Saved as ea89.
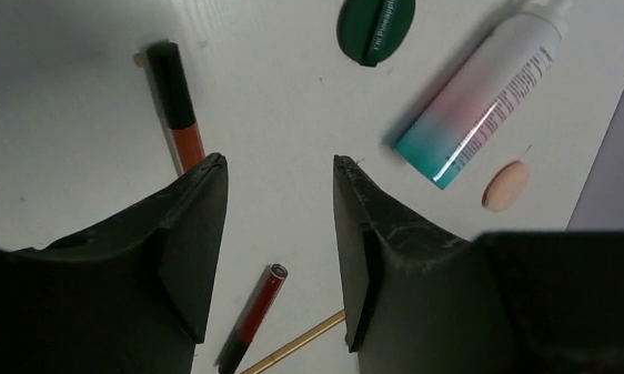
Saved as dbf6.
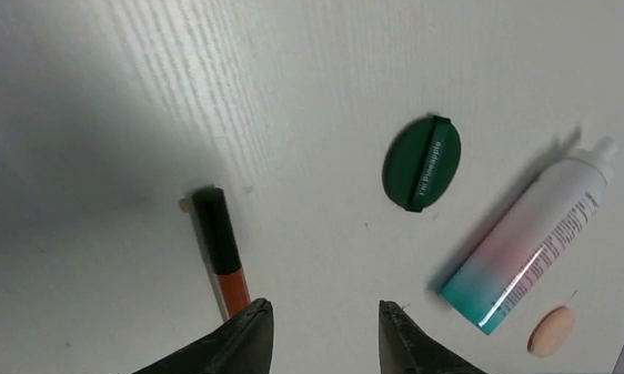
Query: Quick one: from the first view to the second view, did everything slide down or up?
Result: down
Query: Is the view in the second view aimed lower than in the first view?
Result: no
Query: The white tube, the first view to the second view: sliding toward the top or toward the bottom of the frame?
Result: toward the bottom
